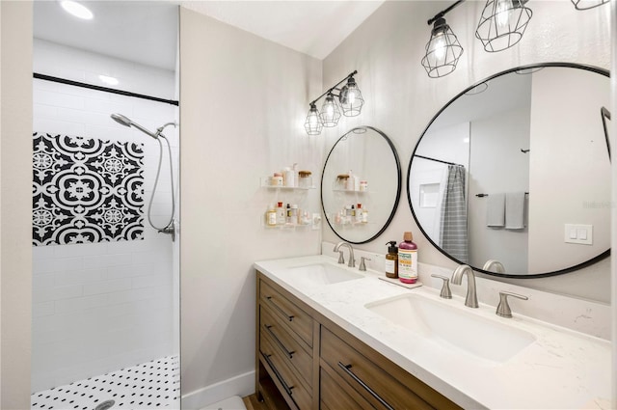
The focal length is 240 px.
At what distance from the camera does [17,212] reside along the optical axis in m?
0.58

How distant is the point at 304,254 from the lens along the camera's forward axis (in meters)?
1.95

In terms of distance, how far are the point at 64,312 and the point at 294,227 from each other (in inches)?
70.8

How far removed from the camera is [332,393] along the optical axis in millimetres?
912

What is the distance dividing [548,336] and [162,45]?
2743 mm

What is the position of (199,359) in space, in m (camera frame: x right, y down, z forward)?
(-0.70, 0.99, 1.55)

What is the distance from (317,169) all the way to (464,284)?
1.31 metres

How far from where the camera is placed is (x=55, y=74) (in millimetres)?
1815

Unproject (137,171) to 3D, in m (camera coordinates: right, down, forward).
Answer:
(-1.45, -0.29, 2.05)

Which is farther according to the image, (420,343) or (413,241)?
(413,241)

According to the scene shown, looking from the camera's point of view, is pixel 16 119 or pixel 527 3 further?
pixel 527 3

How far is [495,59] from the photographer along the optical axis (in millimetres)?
994

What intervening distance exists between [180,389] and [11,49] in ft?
5.75

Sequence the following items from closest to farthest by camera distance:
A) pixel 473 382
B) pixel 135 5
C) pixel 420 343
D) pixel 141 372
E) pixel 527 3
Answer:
1. pixel 473 382
2. pixel 420 343
3. pixel 527 3
4. pixel 135 5
5. pixel 141 372

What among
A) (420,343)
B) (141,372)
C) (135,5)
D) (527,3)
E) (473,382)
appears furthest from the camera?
(141,372)

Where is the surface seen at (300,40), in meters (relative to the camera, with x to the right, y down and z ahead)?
(-0.06, -1.25, 1.84)

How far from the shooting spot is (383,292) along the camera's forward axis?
112 centimetres

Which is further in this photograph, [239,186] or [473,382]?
[239,186]

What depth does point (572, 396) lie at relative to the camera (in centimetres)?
51

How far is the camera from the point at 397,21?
1.42 metres

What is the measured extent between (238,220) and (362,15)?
162cm

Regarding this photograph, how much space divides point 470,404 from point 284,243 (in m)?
1.47

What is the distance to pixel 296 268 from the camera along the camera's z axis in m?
1.64
